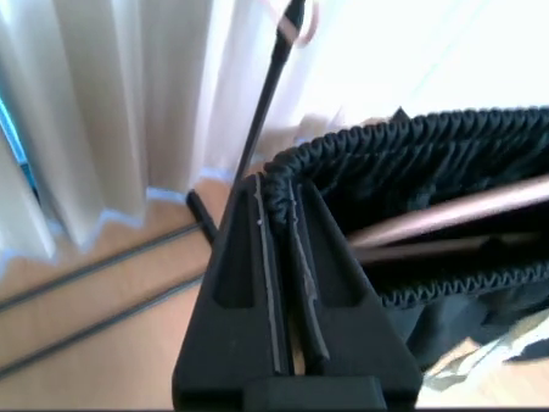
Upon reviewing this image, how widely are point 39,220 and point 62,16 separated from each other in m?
0.52

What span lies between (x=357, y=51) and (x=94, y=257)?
987 mm

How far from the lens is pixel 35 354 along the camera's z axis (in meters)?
0.97

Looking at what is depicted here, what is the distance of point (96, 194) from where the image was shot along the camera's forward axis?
1089mm

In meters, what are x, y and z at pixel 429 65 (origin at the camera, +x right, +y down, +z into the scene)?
(0.550, -0.507, 1.480)

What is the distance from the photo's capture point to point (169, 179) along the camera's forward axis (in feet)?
4.08

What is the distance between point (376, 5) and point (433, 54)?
471 mm

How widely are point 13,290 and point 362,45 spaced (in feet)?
3.94

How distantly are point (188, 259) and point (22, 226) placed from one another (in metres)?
0.47

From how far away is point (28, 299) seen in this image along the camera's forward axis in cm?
103.8

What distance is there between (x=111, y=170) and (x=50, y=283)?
374 mm

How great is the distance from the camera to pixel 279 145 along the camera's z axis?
1.41m

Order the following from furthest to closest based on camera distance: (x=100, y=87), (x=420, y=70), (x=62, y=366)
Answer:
(x=420, y=70) → (x=62, y=366) → (x=100, y=87)

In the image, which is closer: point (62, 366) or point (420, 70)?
point (62, 366)

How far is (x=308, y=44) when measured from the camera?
104.4 centimetres

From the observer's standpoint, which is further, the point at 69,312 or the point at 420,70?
the point at 420,70

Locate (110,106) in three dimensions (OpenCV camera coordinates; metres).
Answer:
(-0.362, -0.217, 0.842)

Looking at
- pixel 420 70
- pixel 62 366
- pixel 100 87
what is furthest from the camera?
pixel 420 70

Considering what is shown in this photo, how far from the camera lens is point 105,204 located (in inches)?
45.64

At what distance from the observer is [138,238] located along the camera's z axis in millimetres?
1221

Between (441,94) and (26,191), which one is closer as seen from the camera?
(26,191)

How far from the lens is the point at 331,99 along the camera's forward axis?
4.358 feet

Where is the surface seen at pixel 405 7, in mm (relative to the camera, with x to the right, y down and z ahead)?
(358, -546, 1126)
